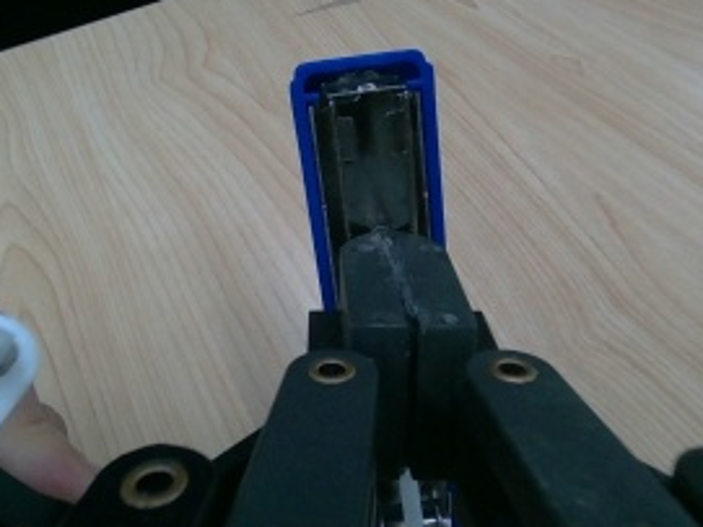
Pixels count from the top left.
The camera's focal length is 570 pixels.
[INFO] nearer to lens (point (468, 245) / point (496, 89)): Point (468, 245).
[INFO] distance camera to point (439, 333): 8 centimeters.
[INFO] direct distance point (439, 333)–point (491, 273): 14 centimeters.
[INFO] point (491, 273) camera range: 21 centimeters.
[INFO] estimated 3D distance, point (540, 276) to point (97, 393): 16 centimeters.
